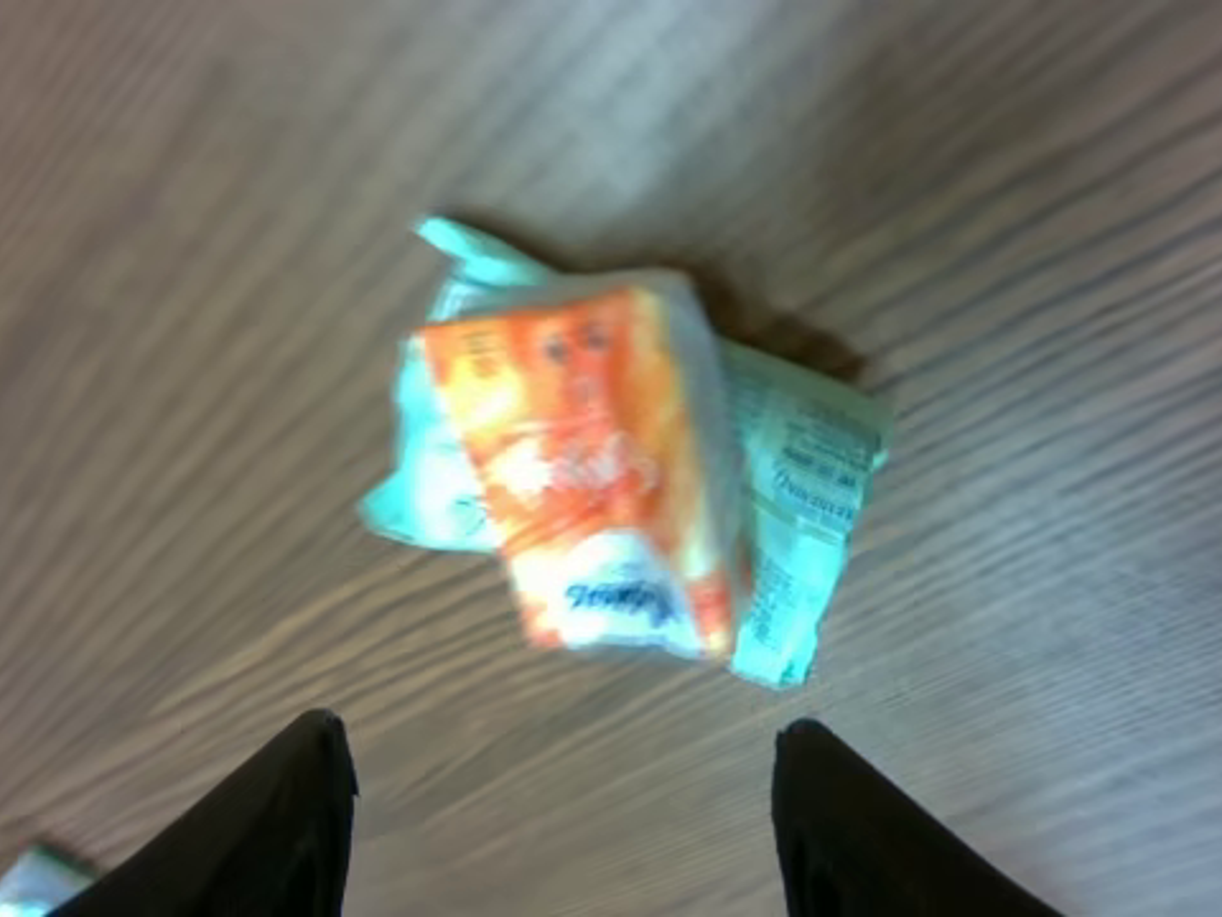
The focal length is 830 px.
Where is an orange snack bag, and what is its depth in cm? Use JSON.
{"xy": [579, 378], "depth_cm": 15.2}
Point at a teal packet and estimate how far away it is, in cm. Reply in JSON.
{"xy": [810, 429], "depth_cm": 16.5}
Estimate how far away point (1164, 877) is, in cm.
23.9
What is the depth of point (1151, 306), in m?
0.172
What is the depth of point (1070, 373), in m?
0.181
